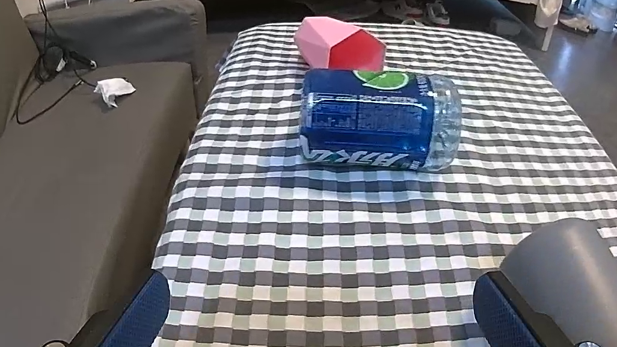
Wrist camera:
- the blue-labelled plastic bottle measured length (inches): 4.3
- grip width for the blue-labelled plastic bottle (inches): 2.7
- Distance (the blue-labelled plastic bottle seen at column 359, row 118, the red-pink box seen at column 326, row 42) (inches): 4.5
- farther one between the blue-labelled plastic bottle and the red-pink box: red-pink box
